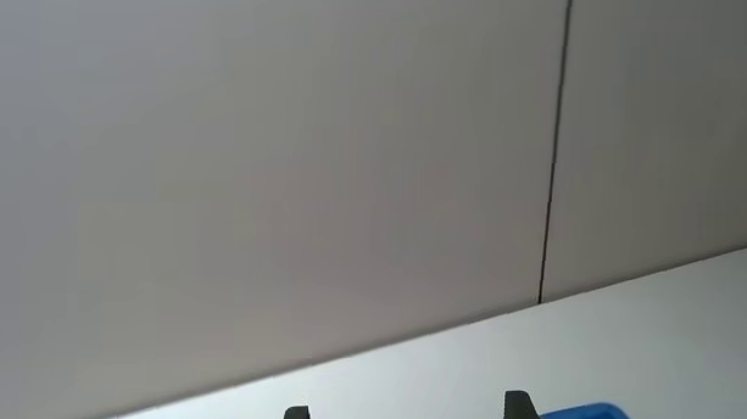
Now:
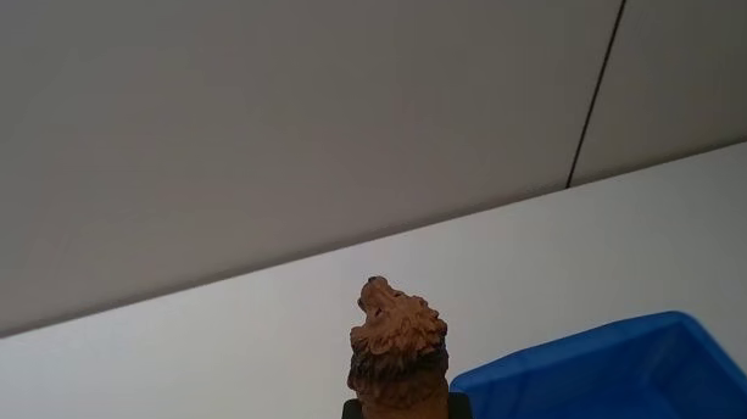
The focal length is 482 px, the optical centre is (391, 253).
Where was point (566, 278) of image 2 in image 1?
[530, 382]
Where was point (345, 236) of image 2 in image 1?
[339, 349]
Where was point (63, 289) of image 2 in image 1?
[105, 391]
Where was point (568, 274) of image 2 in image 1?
[532, 379]
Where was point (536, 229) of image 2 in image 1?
[507, 340]
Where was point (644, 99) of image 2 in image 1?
[593, 227]
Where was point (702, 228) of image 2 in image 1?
[658, 336]
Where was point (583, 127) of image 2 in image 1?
[542, 252]
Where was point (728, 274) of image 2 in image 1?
[680, 377]
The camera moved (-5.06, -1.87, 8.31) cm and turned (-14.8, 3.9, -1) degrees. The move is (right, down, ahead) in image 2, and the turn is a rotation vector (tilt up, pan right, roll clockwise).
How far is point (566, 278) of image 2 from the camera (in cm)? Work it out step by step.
Match in image 1: (530, 382)
Lens distortion: small
With the camera's turn undone = (530, 382) rotated by (14.8, -3.9, 1) degrees = (490, 255)
Disparity in x = 490 − 566 = -76 px
Pixels from centre = 490 − 391 = 99 px
Depth = (focal length × move right − pixels from centre × move ahead) ÷ disparity = (482 × (-5.06) − 99 × 8.31) ÷ (-76) = (-2438.92 − 822.69) ÷ (-76) = -3261.61 ÷ (-76) = 42.9 cm
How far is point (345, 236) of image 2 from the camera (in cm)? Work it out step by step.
Match in image 1: (339, 349)
Lens distortion: small
With the camera's turn undone = (339, 349) rotated by (14.8, -3.9, 1) degrees = (306, 222)
Disparity in x = 306 − 345 = -39 px
Pixels from centre = 306 − 391 = -85 px
Depth = (focal length × move right − pixels from centre × move ahead) ÷ disparity = (482 × (-5.06) − (-85) × 8.31) ÷ (-39) = (-2438.92 − (-706.35)) ÷ (-39) = -1732.57 ÷ (-39) = 44.4 cm
